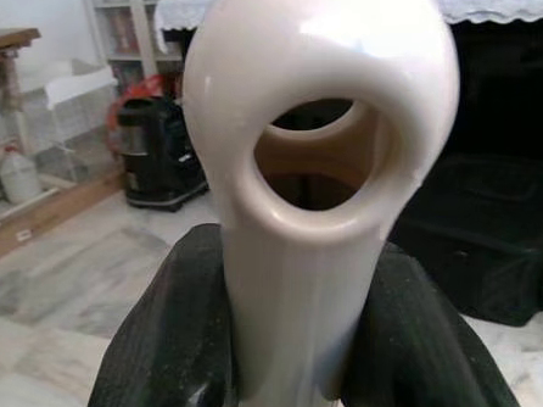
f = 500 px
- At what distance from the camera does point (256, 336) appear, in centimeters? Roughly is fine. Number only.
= 7
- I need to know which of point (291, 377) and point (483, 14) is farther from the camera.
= point (483, 14)
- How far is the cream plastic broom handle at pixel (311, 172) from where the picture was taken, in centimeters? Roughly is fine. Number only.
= 7
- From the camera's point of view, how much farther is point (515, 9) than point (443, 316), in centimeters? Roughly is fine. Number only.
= 118
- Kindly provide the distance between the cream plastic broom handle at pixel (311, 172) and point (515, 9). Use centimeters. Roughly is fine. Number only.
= 141
